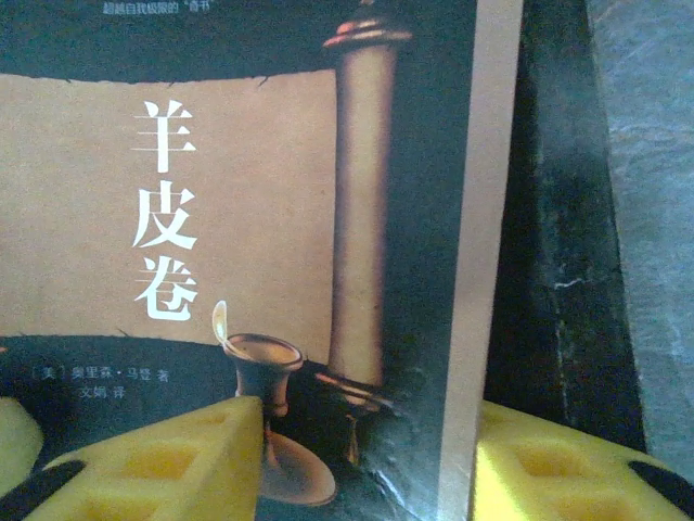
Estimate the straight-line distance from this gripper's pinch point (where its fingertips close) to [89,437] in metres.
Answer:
0.064

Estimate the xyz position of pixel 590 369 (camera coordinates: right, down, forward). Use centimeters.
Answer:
(5.0, 2.4, 8.9)

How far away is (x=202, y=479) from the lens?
0.060 meters

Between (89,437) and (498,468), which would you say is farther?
(89,437)

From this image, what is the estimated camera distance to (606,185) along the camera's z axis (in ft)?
0.284

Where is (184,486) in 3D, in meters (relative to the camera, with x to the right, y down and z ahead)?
(-0.023, 0.032, 0.058)

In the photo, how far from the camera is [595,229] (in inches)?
3.43

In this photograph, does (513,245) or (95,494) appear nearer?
(95,494)

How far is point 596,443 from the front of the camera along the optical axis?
0.226 ft

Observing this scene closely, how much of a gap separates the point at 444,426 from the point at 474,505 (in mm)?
14

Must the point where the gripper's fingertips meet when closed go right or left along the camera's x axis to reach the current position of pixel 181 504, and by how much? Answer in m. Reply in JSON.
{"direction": "left", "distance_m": 0.022}

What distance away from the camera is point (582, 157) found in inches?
3.42

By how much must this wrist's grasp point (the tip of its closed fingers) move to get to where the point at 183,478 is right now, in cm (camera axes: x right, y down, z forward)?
(-2.4, -0.4, -3.3)

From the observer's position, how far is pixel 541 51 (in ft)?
0.284

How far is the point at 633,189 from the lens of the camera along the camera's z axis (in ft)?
0.280

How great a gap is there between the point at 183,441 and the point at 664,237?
0.098 metres

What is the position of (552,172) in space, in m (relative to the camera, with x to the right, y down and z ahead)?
(0.042, -0.018, 0.087)

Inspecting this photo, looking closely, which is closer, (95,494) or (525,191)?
(95,494)

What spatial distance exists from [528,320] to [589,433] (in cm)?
2.7

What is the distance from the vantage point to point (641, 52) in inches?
3.26

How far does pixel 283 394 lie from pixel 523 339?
0.055m

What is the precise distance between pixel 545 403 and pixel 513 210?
4.2 cm

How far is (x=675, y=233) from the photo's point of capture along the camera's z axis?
83 mm

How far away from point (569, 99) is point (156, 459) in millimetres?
104
